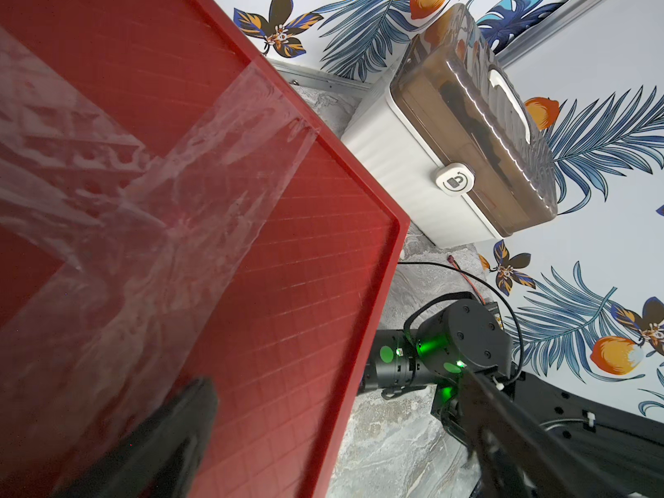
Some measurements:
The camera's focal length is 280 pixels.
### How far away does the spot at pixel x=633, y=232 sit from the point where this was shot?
21.2 inches.

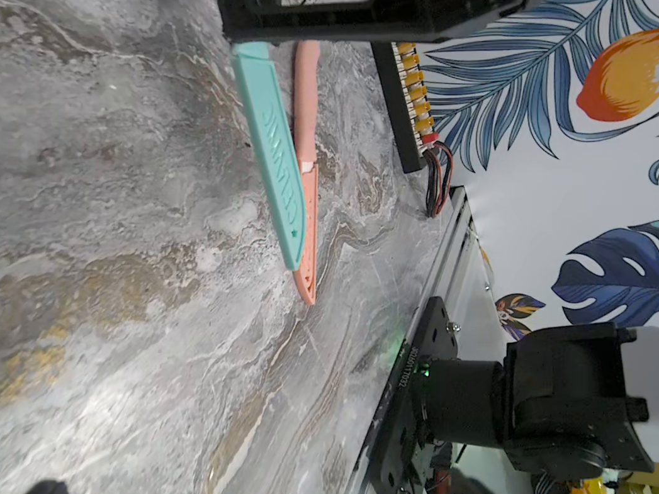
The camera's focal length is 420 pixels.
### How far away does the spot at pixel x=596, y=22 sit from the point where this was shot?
18.9 inches.

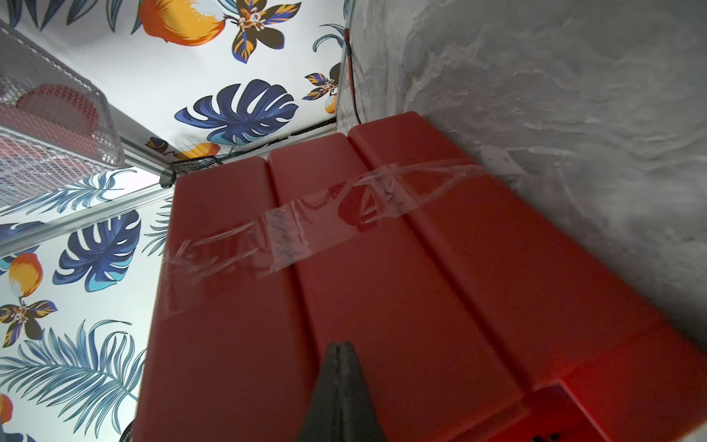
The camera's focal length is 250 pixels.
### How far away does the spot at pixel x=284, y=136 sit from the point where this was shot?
25.0 inches.

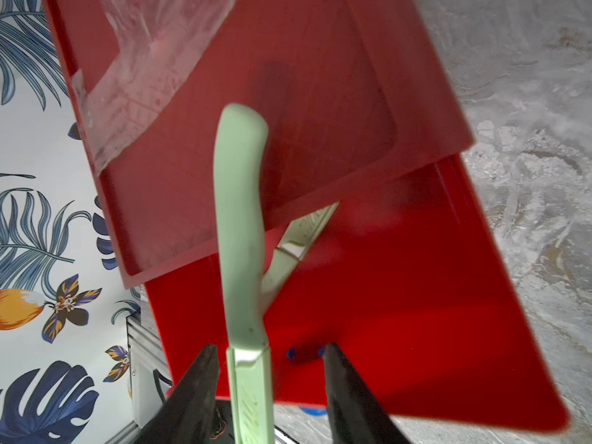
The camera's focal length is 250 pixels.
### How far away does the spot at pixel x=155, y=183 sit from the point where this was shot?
5.1 inches.

